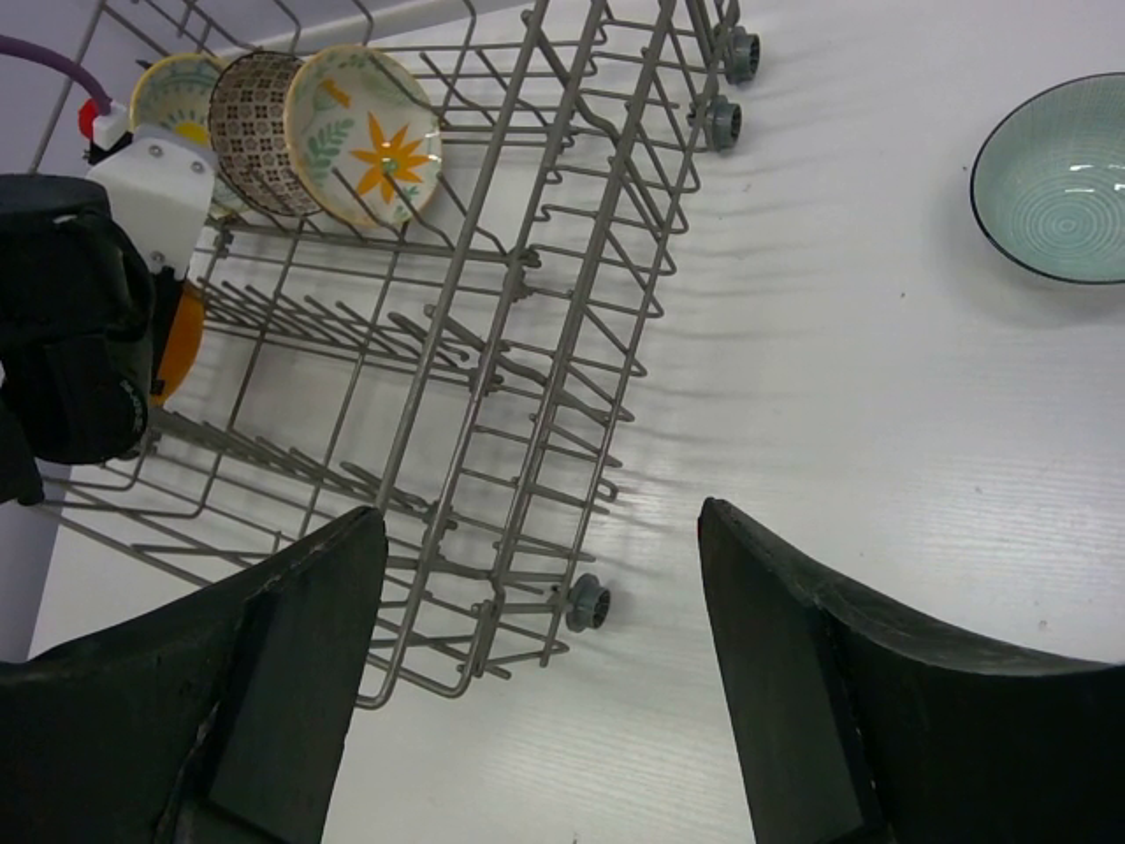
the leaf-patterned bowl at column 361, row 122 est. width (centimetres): 11.3
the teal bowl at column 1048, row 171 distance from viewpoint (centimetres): 37.1
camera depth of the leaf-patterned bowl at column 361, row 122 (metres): 0.520
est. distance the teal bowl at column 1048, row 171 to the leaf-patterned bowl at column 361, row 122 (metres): 0.450
